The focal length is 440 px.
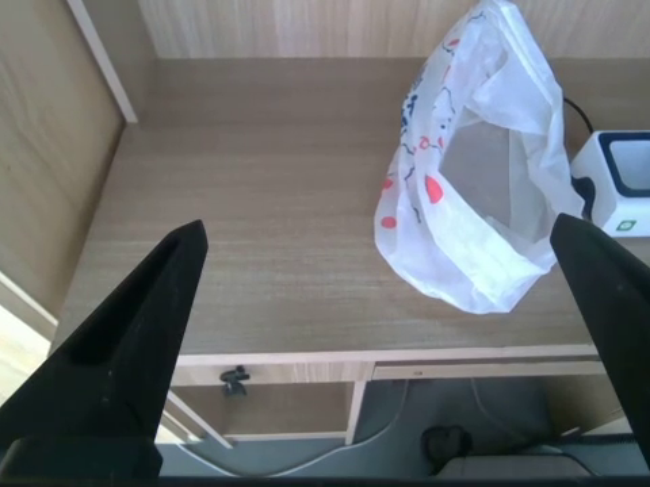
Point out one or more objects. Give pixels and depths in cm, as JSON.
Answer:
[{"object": "white barcode scanner", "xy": [641, 183], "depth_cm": 45.2}, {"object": "white plastic shopping bag", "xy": [478, 176], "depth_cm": 52.4}]

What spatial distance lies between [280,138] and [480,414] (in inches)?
31.55

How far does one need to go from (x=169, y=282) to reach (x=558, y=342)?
0.40m

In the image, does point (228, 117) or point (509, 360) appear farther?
point (228, 117)

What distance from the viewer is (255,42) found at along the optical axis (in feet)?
2.08

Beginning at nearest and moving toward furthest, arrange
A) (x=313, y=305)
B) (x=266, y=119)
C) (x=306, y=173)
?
(x=313, y=305) < (x=306, y=173) < (x=266, y=119)

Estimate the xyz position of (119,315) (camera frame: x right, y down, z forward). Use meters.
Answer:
(-0.041, 0.015, 0.089)

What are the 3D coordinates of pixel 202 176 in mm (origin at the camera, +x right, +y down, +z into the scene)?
(-142, -77, 526)

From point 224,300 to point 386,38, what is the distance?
1.427 feet

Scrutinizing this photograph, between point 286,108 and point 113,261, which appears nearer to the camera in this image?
point 113,261

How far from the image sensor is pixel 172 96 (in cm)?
60.5

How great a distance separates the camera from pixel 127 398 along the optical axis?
81mm

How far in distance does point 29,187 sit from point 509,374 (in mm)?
522

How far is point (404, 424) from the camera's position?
996mm

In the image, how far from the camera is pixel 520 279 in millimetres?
374

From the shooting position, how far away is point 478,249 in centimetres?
37.7

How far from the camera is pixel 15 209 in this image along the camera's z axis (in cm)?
40.2

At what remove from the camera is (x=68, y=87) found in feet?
1.53
